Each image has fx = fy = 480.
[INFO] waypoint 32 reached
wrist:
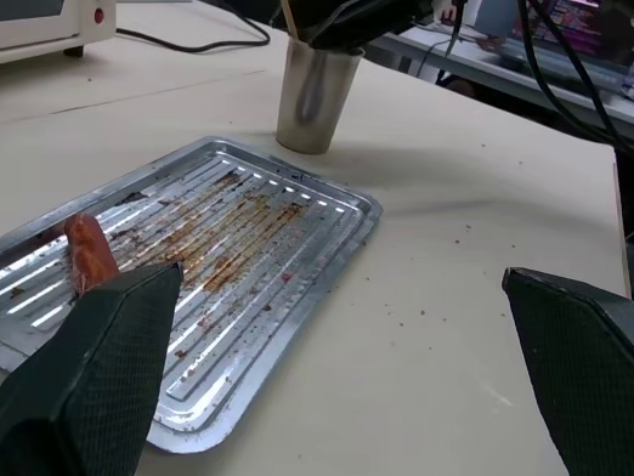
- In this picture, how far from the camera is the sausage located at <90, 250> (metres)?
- 0.214 meters
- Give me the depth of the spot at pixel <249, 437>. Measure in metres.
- 0.174 meters
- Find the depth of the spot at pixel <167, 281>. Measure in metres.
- 0.094 meters
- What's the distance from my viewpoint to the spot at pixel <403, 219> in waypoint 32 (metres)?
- 0.354 meters
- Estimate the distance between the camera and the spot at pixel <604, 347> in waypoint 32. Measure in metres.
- 0.070 meters
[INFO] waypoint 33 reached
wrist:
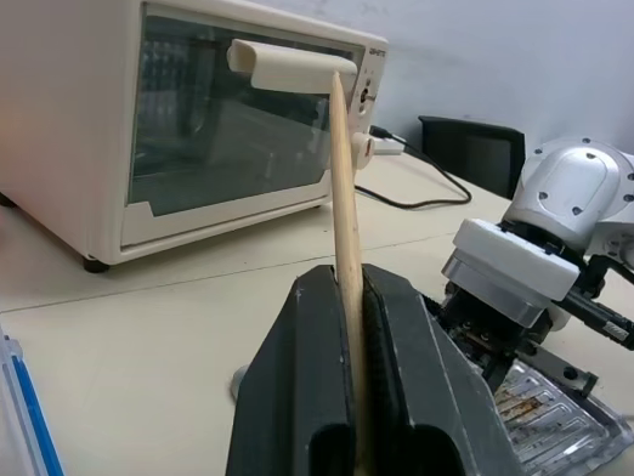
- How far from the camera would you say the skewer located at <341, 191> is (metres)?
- 0.108 meters
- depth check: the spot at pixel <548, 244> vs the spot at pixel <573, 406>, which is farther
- The spot at pixel <573, 406>
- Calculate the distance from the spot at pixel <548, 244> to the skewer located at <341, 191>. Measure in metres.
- 0.193 meters
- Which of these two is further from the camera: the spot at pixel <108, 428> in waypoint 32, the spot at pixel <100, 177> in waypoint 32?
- The spot at pixel <100, 177> in waypoint 32
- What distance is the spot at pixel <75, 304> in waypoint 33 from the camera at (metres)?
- 0.322 meters
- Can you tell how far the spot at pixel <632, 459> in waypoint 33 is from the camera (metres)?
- 0.311 meters
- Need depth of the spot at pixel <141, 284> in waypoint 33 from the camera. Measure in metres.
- 0.360 meters
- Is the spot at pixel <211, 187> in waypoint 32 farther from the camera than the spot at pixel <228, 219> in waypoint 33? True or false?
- False
